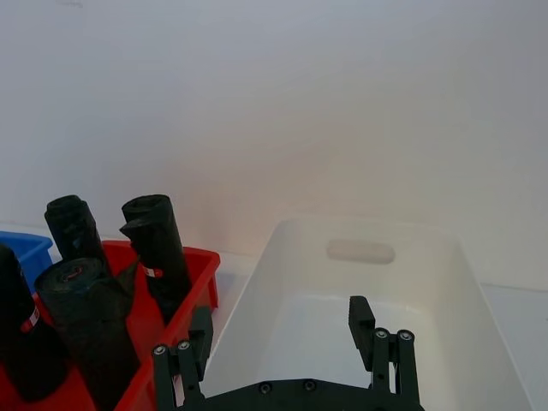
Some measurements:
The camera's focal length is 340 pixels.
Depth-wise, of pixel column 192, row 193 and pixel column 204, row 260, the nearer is pixel column 204, row 260.
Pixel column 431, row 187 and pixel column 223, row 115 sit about 27.1 centimeters from each other.
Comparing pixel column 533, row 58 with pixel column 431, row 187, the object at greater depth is pixel column 431, row 187.
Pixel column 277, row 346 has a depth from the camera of 37.2 centimeters.
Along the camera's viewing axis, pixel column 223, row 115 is 42.5 centimeters out.
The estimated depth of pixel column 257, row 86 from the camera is 39.5 centimeters.
